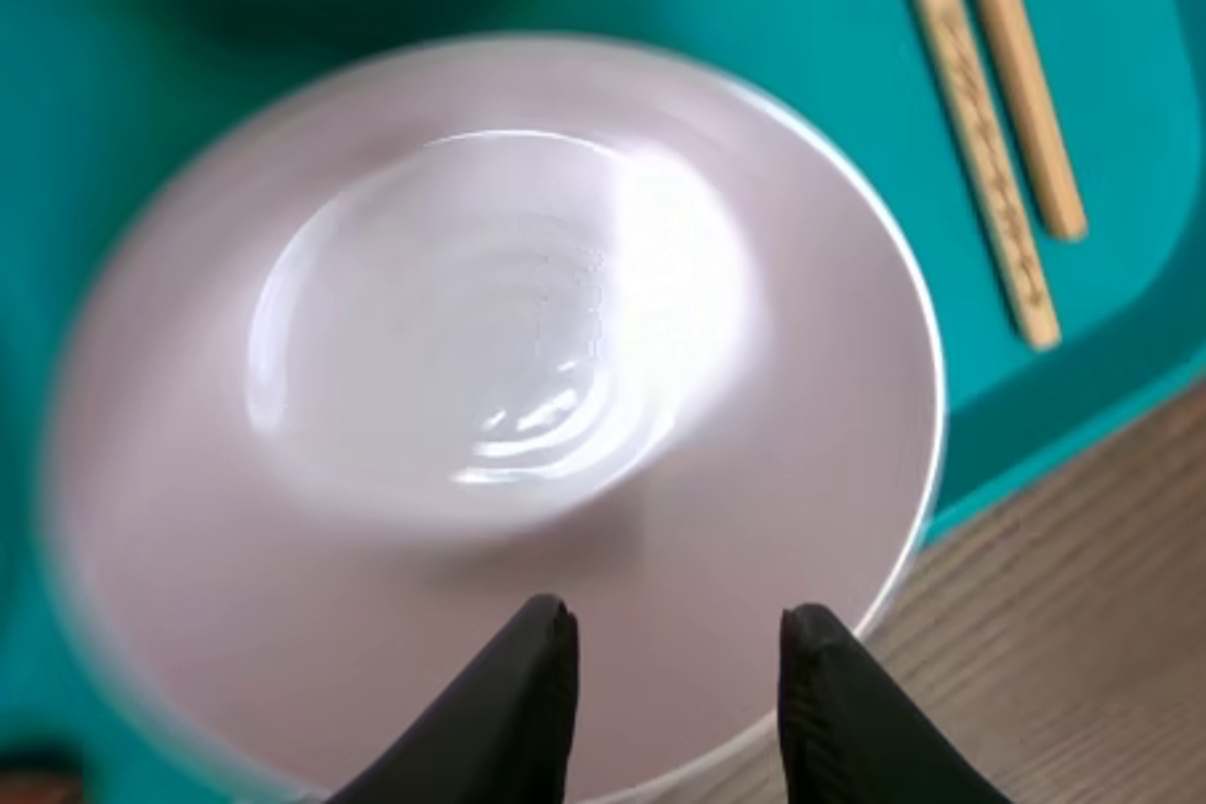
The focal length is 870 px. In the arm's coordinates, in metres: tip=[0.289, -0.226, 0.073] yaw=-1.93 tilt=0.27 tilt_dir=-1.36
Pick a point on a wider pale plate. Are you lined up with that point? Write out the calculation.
Wider pale plate: pixel (509, 318)
Spot straight below the gripper: (591, 407)
Offset right in the picture ≈ -0.014 m
Offset up in the picture ≈ 0.018 m
Picture right, in the arm's axes = (cos(yaw), sin(yaw)) = (cos(-1.93), sin(-1.93)) = (-0.352, -0.936)
Picture up, in the arm's axes = (-sin(yaw), cos(yaw)) = (0.936, -0.352)
Move = offset right × picture right + offset up × picture up = -0.014 × (-0.352, -0.936) + 0.018 × (0.936, -0.352) = (0.022, 0.007) m
New position = tip + move = (0.289, -0.226) + (0.022, 0.007) = (0.311, -0.219) m
Length of the move = √(0.022² + 0.007²) = 0.023 m
Lined up (within 0.02 m)? 0.023 ≥ 0.02, so no
